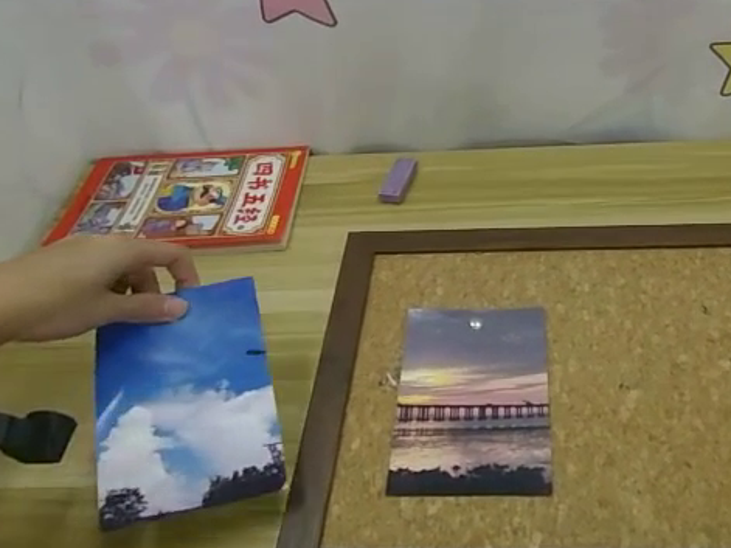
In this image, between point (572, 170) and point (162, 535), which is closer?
point (162, 535)

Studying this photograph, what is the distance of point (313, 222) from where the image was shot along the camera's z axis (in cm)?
66.8

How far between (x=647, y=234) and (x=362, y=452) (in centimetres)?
28.6

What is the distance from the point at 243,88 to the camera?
2.276 feet

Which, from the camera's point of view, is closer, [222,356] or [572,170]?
[222,356]

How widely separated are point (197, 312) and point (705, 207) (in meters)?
0.406

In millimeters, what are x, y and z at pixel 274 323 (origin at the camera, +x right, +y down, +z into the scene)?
(-66, 40, 592)

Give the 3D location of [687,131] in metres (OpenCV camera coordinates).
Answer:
(0.298, -0.145, 0.662)

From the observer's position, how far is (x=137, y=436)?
48.9 cm

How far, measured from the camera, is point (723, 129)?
25.66 inches

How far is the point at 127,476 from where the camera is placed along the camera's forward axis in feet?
1.566

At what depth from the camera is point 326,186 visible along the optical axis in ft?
2.310

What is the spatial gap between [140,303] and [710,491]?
36.5 centimetres

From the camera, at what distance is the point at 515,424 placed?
0.502 meters

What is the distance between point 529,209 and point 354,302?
173mm

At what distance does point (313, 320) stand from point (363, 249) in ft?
0.266

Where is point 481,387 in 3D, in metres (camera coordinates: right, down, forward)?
(0.079, 0.085, 0.523)

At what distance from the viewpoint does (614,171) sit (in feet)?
2.153

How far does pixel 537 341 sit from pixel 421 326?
0.086 metres

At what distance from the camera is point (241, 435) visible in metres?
0.490
